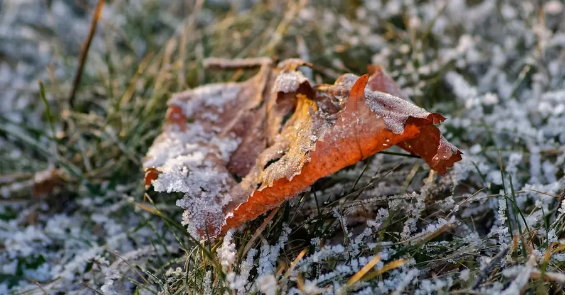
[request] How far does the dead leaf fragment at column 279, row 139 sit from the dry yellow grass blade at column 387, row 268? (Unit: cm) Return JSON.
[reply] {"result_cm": 5.2}
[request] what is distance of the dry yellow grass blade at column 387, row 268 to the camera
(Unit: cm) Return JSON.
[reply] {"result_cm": 17.8}
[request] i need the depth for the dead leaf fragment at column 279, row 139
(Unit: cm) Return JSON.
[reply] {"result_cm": 20.1}
